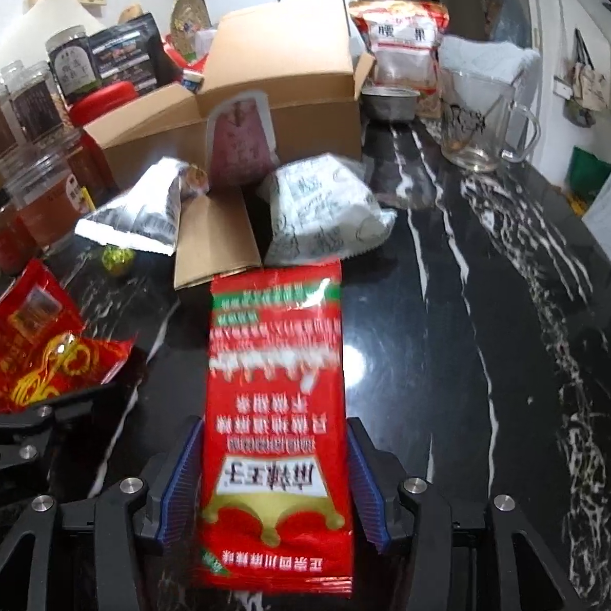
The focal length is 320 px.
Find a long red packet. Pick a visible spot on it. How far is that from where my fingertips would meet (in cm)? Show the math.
Where the fingertips would meet: at (275, 426), depth ≈ 12.9 cm
Long red packet: at (277, 426), depth ≈ 10.7 cm
Forward = object depth − fingertip depth = 10.7 − 12.9 = -2.2 cm
Right of the fingertips ≈ 0.1 cm
Down from the fingertips ≈ -0.7 cm
Distance = √(forward² + right² + down²) = √((-2.2)² + 0.1² + (-0.7)²) = 2.3 cm
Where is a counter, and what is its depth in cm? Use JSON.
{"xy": [511, 308], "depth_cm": 14.8}
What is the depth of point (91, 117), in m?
0.281
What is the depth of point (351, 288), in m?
0.178
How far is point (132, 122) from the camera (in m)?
0.267
